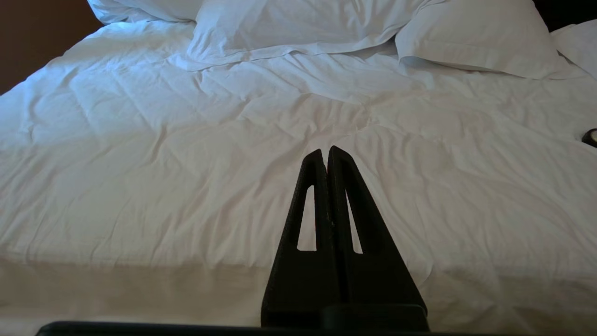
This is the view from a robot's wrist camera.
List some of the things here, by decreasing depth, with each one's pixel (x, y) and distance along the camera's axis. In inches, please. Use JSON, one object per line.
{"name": "white pillow", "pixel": [225, 31], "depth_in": 34.4}
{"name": "white pillow", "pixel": [578, 43], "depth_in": 31.8}
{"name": "white pillow", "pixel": [511, 37], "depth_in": 30.1}
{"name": "black round object", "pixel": [590, 138], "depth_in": 23.1}

